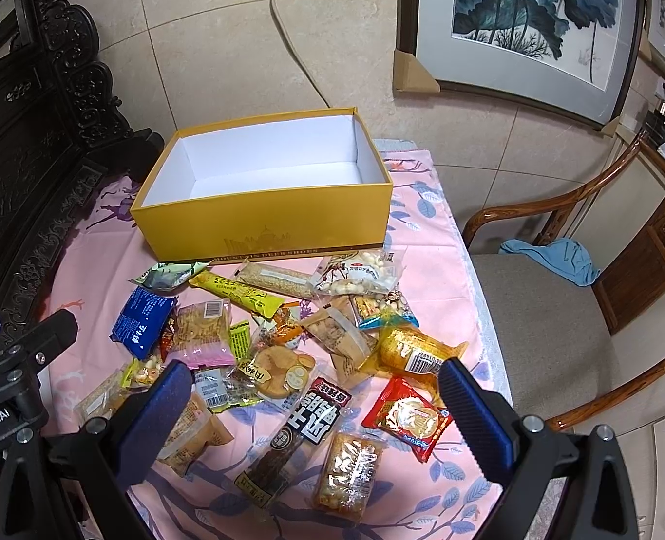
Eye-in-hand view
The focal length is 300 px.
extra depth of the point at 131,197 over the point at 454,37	12.1 cm
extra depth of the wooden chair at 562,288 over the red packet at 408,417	40.3 cm
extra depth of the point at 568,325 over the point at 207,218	26.5 cm
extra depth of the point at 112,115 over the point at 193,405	16.2 cm
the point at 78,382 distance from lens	28.4 cm
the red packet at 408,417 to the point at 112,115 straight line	70.2 cm
